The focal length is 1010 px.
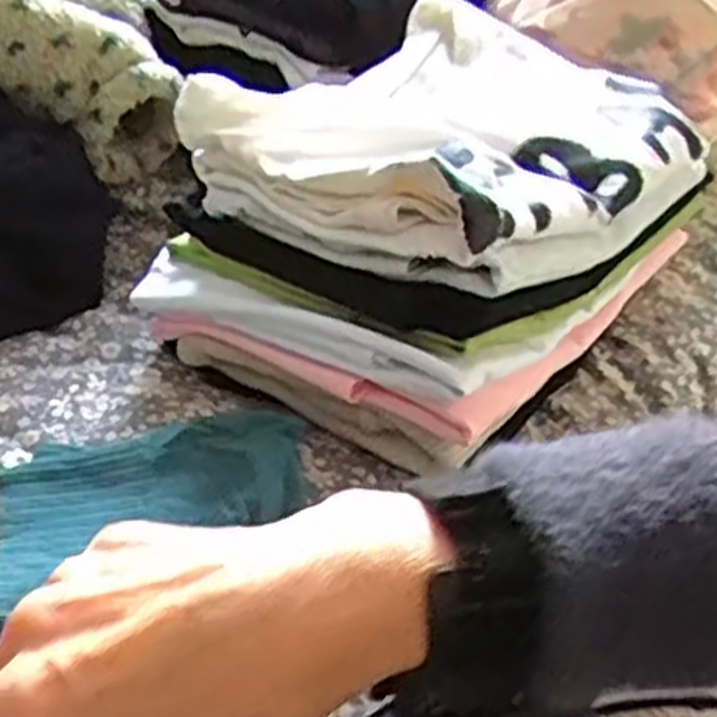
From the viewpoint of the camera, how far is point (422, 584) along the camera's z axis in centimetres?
24.5

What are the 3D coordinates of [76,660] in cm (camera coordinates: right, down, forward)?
(-7.0, 7.5, 24.4)

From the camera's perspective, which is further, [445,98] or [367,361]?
[445,98]

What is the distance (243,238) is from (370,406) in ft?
0.396

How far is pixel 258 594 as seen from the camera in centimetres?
24.7

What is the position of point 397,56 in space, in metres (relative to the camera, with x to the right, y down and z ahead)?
(0.023, -0.184, 0.635)

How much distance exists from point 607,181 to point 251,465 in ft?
0.758

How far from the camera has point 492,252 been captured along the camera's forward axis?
452 millimetres

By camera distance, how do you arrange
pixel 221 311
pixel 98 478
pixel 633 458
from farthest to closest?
1. pixel 221 311
2. pixel 98 478
3. pixel 633 458

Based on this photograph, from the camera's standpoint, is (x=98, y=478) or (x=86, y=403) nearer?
(x=98, y=478)

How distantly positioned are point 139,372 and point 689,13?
1.370 feet

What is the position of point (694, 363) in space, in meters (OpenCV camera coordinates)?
(0.200, 0.003, 0.614)

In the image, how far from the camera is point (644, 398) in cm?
59.3

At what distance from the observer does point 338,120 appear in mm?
561

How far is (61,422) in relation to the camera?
52.7 cm

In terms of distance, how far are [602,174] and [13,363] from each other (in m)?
0.338

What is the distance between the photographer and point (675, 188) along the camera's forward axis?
556 mm

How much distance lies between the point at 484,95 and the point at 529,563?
40.0 centimetres

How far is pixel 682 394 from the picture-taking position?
60.1 cm

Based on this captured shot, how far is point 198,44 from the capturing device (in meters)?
0.727

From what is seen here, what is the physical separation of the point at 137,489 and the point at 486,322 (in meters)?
0.181

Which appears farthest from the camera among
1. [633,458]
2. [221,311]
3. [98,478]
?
[221,311]
